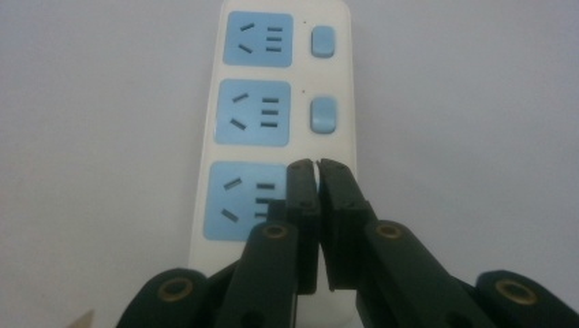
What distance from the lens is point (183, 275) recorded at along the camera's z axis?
0.061 m

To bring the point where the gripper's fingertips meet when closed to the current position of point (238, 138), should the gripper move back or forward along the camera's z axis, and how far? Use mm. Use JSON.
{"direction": "forward", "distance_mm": 23}

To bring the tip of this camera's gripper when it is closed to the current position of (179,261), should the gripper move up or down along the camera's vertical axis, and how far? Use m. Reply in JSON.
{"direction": "down", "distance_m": 0.040}

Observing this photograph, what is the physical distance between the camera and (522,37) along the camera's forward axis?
19.7 cm

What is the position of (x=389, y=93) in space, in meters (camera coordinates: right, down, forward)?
(0.062, -0.043, 0.179)

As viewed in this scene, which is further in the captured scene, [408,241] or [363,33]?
[363,33]

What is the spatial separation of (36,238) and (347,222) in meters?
0.160

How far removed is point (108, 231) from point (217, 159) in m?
0.072

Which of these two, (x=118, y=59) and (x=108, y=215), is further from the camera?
(x=118, y=59)

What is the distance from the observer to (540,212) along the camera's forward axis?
0.162 m

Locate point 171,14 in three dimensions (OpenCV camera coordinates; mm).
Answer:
(-75, -97, 190)

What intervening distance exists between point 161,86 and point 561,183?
23.7cm

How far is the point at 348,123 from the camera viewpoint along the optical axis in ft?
0.463

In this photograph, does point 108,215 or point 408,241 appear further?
point 108,215

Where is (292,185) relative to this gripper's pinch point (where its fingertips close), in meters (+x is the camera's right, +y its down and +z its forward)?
(-0.008, -0.002, -0.025)

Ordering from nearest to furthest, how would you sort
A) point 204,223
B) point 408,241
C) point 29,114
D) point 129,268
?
point 408,241 → point 204,223 → point 129,268 → point 29,114

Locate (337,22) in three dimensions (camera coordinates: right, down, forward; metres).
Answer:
(0.027, -0.076, 0.158)

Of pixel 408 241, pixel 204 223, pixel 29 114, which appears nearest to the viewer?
pixel 408 241

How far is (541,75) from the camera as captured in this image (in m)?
0.189

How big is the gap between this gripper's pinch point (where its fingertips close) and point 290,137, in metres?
0.034

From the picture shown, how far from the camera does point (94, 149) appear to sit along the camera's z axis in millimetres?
162

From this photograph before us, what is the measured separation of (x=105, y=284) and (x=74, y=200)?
0.047 metres

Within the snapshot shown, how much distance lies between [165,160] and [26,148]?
76mm

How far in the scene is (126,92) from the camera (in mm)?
173

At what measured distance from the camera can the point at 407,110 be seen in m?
0.177

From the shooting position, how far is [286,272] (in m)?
0.059
